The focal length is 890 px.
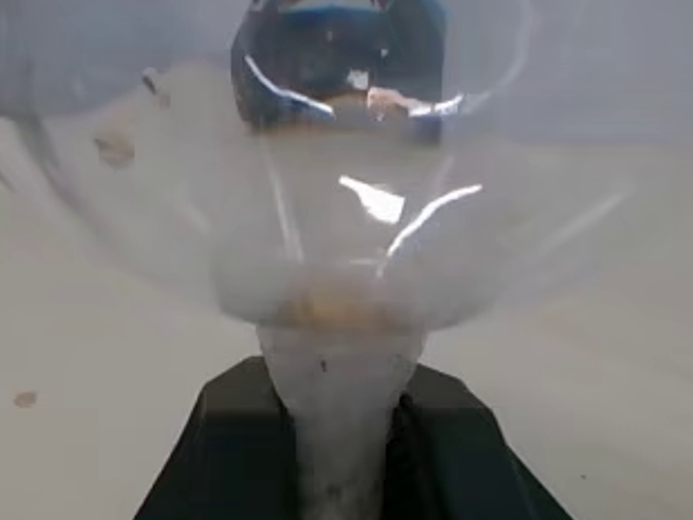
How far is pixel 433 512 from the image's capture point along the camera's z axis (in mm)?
68

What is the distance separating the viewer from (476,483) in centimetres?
7.0

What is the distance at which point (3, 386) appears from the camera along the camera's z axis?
181mm

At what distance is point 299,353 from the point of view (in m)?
0.07

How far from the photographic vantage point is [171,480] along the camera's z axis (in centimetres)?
6.9

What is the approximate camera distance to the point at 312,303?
0.210 ft

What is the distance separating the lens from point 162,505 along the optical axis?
67 mm
